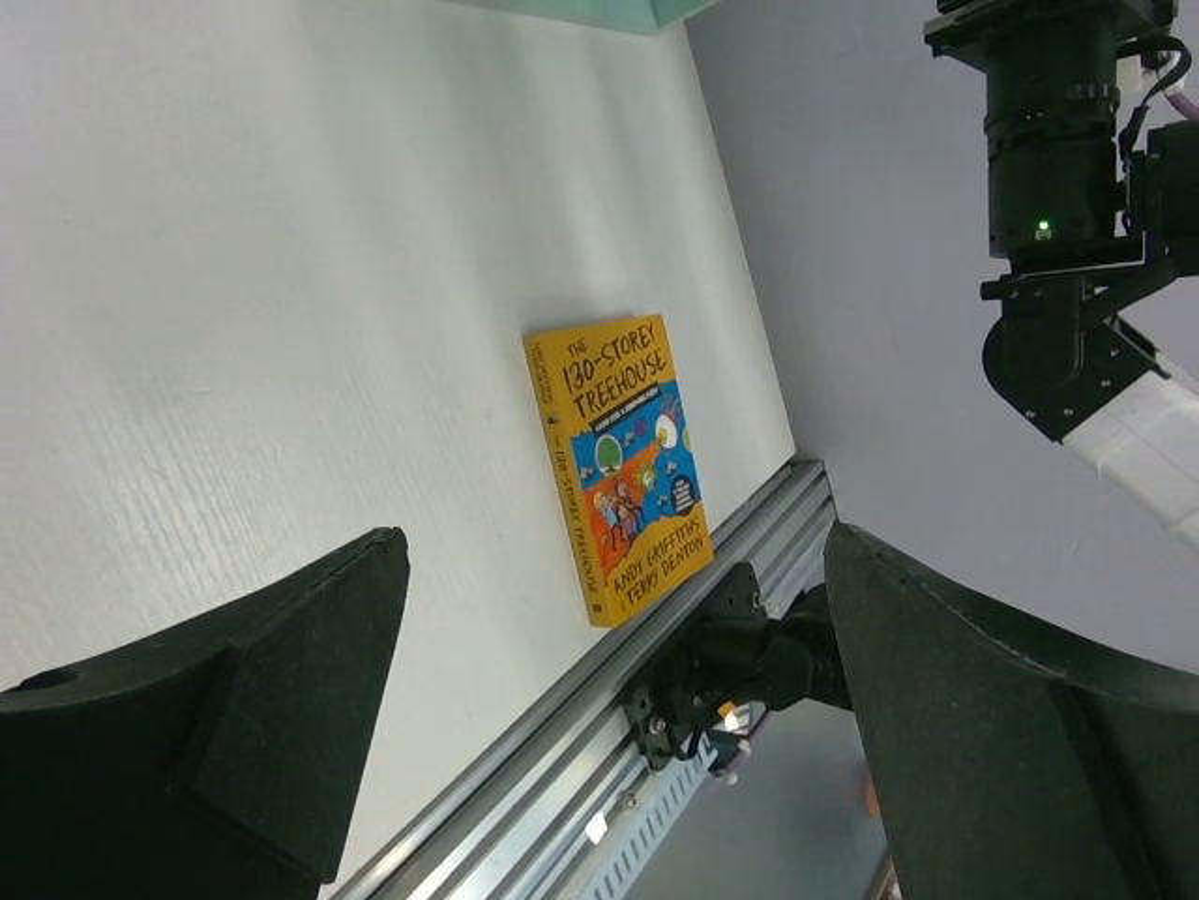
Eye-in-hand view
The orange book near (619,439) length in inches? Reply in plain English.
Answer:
Roughly 7.8 inches at its longest.
